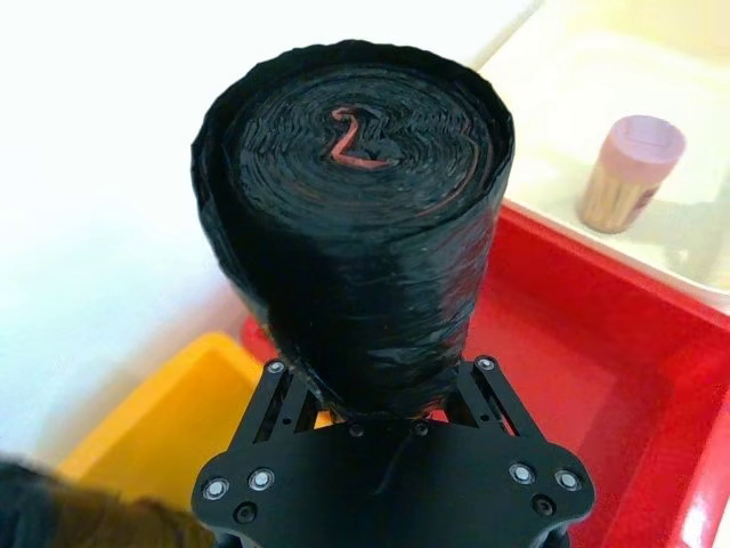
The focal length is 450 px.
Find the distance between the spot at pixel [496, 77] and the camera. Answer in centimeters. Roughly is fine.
The camera is 38 cm from the spot at pixel [496, 77].
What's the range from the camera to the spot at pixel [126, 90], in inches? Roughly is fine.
About 7 in from the camera.
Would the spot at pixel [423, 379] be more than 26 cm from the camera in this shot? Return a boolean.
false
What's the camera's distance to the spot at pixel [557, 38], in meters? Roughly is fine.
It's 0.46 m away.
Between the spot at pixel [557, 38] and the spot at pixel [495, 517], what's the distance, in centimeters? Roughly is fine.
Roughly 50 cm in a straight line.
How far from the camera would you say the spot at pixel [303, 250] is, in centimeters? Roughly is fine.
About 7 cm from the camera.
